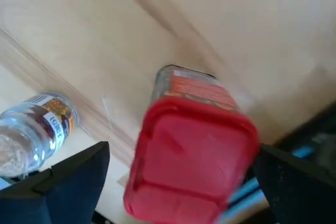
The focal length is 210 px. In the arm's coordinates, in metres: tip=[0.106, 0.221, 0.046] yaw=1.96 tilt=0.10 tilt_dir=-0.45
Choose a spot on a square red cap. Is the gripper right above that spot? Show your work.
Square red cap: pixel (192, 163)
Going straight down, the gripper lands at: (182, 151)
Error right in the picture ≈ 0.003 m
Error up in the picture ≈ 0.007 m (measured in the arm's xy plane; from this camera angle, the point appears below the landing spot)
Picture right, in the arm's axes = (cos(yaw), sin(yaw)) = (cos(1.96), sin(1.96)) = (-0.379, 0.925)
Picture up, in the arm's axes = (-sin(yaw), cos(yaw)) = (-0.925, -0.379)
Move = error right × picture right + error up × picture up = 0.003 × (-0.379, 0.925) + 0.007 × (-0.925, -0.379) = (-0.008, 0.000) m
Target = tip + move = (0.106, 0.221) + (-0.008, 0.000) = (0.098, 0.221) m
Length of the move = √((-0.008)² + 0.000²) = 0.008 m
Lined up (within 0.02 m)? 0.008 < 0.02, so yes
